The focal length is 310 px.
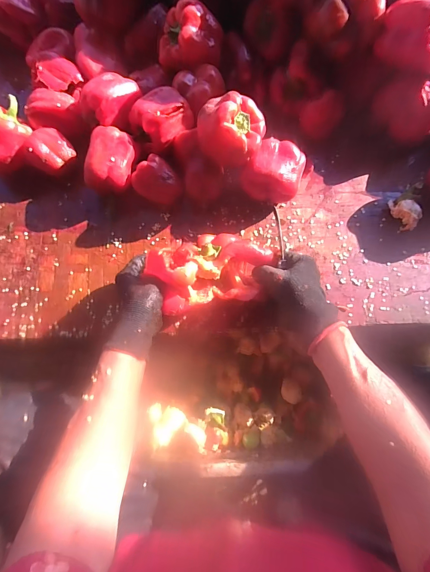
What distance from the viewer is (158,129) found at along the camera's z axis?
1.465 ft

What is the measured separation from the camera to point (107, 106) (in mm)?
462

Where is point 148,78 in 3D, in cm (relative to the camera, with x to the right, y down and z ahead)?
(-11.0, -33.9, 50.3)

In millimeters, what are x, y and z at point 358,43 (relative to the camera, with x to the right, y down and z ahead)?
(207, -349, 443)

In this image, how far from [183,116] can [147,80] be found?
110 millimetres

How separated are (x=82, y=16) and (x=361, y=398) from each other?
68.4cm

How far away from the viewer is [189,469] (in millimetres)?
432

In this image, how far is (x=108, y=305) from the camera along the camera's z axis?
0.46 meters

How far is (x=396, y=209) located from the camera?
0.46 metres

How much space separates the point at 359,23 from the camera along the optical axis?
425 mm

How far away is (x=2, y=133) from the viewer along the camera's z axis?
46.3 centimetres

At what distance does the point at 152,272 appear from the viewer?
15.18 inches

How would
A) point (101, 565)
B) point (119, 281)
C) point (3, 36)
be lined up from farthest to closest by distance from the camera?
point (3, 36), point (119, 281), point (101, 565)

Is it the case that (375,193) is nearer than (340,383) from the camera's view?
No

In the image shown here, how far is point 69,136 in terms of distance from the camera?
51.8cm

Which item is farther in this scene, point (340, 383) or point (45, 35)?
point (45, 35)

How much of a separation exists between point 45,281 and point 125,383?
0.24m

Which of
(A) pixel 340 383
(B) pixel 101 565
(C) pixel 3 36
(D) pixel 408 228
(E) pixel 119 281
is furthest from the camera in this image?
(C) pixel 3 36

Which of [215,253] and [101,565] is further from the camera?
[215,253]

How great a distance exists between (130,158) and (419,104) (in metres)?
0.43

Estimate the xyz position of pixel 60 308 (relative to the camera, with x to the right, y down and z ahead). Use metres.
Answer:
(-0.233, 0.033, 0.464)

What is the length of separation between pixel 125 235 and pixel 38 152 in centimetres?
18.0

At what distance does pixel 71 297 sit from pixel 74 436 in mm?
235
